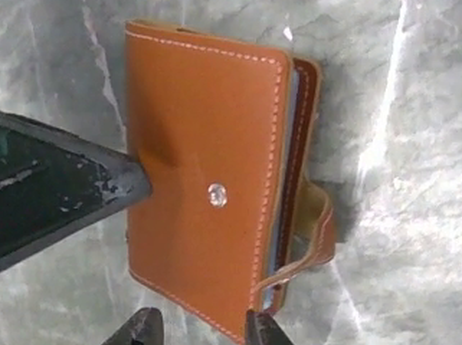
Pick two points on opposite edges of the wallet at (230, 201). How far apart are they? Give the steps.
True span ≈ 10.7 cm
Endpoints: (229, 38), (231, 337)
Span in pixels = √((231 − 229)² + (337 − 38)²) = 299 px
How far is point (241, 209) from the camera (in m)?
0.213
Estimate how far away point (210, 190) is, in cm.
22.0
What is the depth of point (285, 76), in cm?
18.3
